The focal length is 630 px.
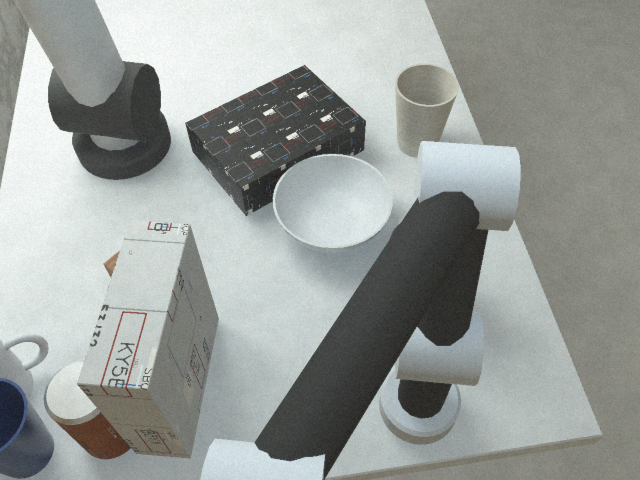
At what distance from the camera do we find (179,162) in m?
0.94

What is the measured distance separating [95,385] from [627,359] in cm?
123.5

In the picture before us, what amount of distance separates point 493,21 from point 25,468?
193.5cm

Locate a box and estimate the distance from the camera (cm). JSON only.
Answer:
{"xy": [153, 341], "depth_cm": 55.4}

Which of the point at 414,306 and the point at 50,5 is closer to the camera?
the point at 414,306

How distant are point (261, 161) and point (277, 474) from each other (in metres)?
0.54

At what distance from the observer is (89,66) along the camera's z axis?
0.78 m

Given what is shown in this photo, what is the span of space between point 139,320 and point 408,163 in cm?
50.8

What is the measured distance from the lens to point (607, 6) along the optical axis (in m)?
2.13

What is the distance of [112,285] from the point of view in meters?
0.59

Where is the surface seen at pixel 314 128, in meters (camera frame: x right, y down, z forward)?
(-0.008, -0.158, 0.894)

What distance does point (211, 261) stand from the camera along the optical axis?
33.13 inches

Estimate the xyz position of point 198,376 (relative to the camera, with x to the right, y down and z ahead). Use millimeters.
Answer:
(-135, 152, 704)

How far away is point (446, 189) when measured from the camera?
0.47m

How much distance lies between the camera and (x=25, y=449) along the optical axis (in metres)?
0.63

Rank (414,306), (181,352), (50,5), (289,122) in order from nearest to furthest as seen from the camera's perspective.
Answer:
(414,306)
(181,352)
(50,5)
(289,122)

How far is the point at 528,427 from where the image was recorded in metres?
0.71

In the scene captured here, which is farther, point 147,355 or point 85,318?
point 85,318
